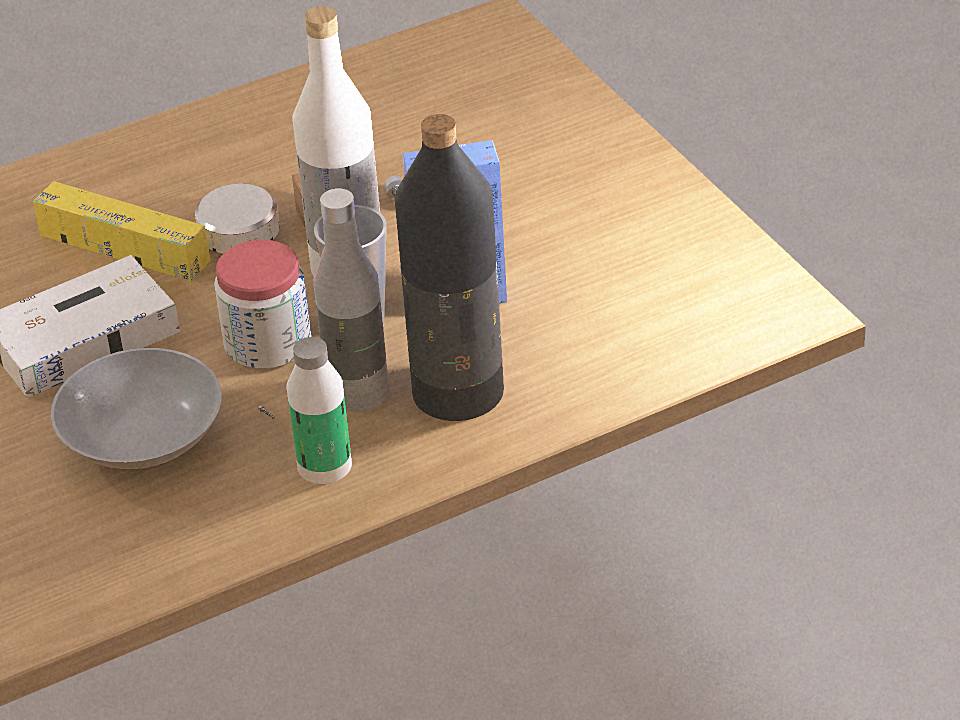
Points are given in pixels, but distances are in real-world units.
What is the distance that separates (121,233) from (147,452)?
30.0cm

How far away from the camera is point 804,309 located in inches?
93.35

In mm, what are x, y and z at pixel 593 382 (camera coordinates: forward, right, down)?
(2305, 109, 22)

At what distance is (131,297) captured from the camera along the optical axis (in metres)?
2.378

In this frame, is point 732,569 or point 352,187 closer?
point 352,187

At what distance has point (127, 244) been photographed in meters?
2.463

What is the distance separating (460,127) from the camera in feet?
8.639

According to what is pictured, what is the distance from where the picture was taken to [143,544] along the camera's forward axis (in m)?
2.169

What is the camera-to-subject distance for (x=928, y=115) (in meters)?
4.021

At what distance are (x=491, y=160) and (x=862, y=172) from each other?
1.736 m

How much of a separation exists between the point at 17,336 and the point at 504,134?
59.5cm

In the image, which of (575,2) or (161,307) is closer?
(161,307)

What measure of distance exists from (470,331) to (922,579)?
1.223m

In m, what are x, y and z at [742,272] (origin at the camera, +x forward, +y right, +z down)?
(2.419, 0.264, -0.088)

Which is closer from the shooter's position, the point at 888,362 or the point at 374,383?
the point at 374,383

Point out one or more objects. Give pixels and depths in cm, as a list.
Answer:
- jar (261,303): 228.7 cm
- bowl (136,407): 230.3 cm

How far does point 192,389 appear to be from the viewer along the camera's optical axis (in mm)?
2296

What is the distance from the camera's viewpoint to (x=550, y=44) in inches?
108.18
